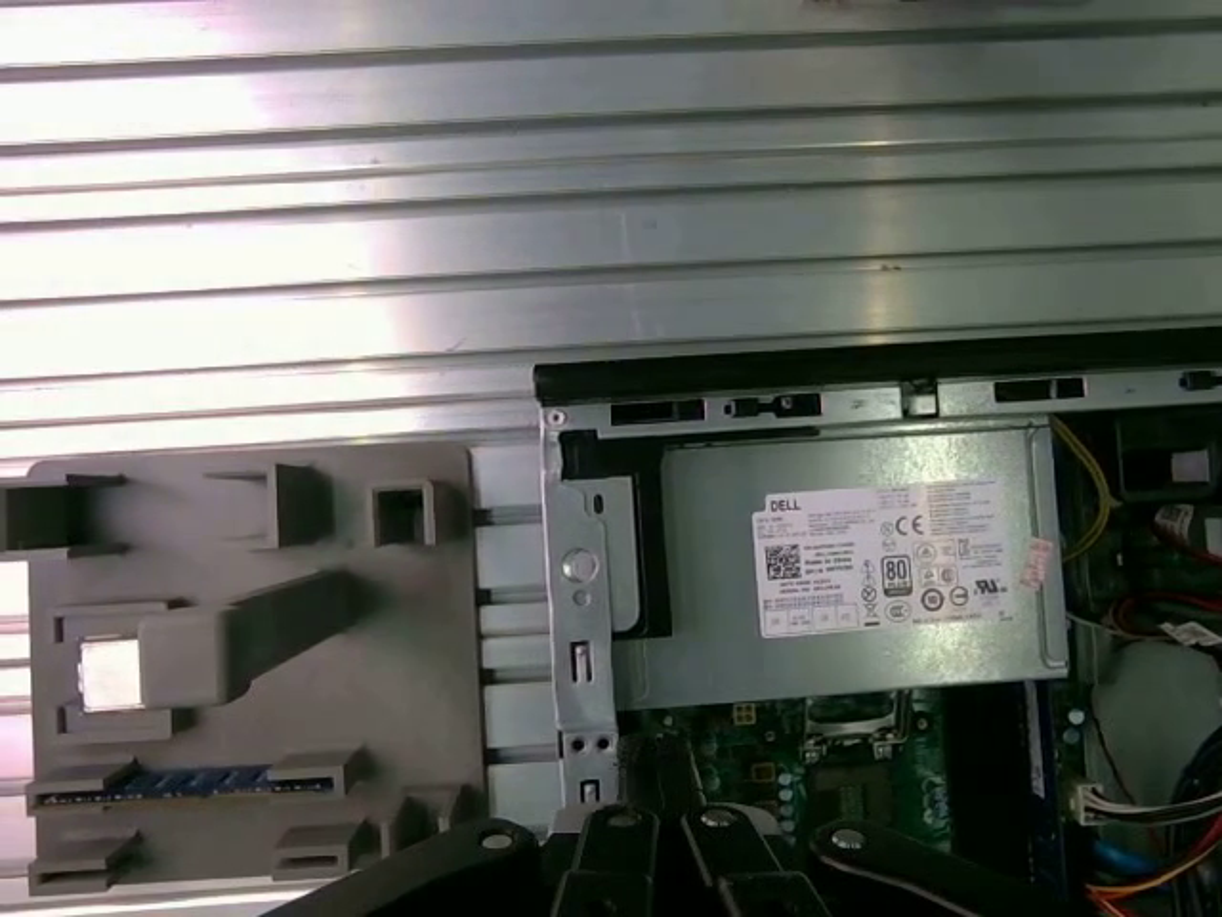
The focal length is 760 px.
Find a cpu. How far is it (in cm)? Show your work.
Pixel: (113, 679)
Edges: (107, 638), (112, 710)
Span in the image = √((112 − 107)² + (710 − 638)²) = 72 px
Actual span ≈ 3.5 cm
Distance from the camera = focal length × actual span ÷ span in the image = 760 × 3.5 ÷ 72 = 36.9 cm
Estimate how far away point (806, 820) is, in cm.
36.2
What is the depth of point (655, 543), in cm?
21.3
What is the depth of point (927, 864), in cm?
9.7
